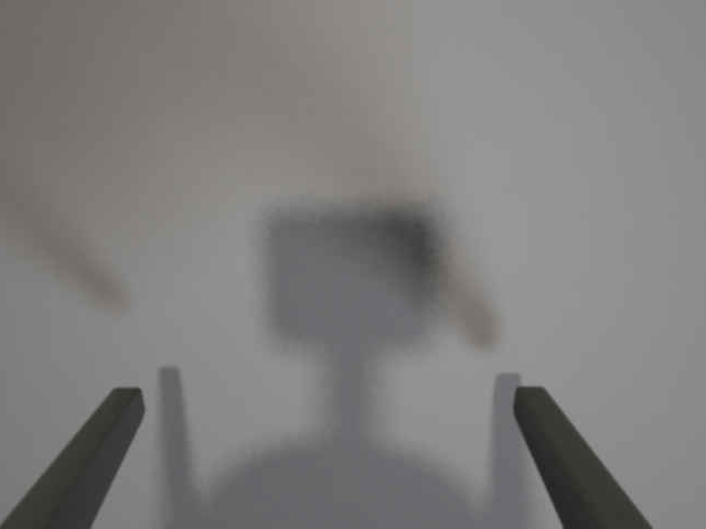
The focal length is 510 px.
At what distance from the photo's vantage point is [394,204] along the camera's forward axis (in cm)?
10.9

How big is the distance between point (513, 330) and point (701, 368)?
4.3cm

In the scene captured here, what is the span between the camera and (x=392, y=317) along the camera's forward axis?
121 millimetres

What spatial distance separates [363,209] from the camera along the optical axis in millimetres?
110

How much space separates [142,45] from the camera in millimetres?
100

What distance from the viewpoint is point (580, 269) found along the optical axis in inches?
4.39

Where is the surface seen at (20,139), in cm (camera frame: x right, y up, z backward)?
(-7.4, 2.8, -11.0)

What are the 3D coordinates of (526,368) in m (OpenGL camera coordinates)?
(0.042, -0.025, -0.124)

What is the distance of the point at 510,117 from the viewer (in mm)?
99

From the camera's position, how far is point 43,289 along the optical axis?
0.418 feet

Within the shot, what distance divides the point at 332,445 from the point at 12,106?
0.114 meters

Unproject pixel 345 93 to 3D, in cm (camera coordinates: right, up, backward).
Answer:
(-0.1, 3.4, -10.0)

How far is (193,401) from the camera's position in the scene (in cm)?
13.9

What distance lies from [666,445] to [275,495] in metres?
0.106

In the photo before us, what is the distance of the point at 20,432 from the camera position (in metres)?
0.151

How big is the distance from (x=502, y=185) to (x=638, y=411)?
0.222 feet

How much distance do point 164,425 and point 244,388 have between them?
0.097 ft
